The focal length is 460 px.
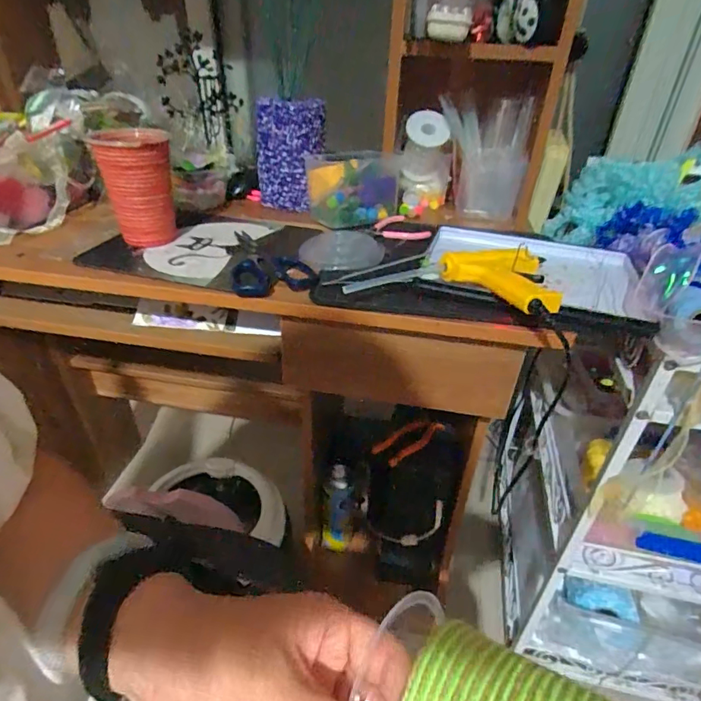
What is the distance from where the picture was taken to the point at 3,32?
27.60 inches

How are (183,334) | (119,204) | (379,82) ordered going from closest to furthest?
(119,204)
(183,334)
(379,82)

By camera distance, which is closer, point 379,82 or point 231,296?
point 231,296

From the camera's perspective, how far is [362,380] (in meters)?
0.548

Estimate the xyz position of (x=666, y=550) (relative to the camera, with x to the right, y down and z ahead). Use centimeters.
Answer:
(41.6, 26.4, 60.2)

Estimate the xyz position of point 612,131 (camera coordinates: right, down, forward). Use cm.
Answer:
(63.7, -53.3, 111.4)

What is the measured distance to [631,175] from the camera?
625 mm

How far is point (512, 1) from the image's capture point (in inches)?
24.20

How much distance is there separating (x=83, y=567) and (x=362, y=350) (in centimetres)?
33.7

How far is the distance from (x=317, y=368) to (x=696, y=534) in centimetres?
54.5

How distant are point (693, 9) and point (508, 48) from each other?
2.082 ft

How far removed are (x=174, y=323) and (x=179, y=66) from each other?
0.454 metres

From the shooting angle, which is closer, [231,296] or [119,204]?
[231,296]

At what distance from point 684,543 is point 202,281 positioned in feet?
2.281

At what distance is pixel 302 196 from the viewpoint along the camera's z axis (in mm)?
689

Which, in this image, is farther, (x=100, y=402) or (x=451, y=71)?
(x=100, y=402)

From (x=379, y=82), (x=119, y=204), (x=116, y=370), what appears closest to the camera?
(x=119, y=204)

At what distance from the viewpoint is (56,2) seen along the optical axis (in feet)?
2.236

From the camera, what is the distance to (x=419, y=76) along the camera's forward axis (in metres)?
0.672

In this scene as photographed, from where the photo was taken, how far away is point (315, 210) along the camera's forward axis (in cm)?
68.1

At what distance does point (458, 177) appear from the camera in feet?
2.389

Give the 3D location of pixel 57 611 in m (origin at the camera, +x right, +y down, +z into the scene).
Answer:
(-0.149, 0.133, 0.233)

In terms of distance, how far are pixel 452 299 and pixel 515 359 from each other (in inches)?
3.69
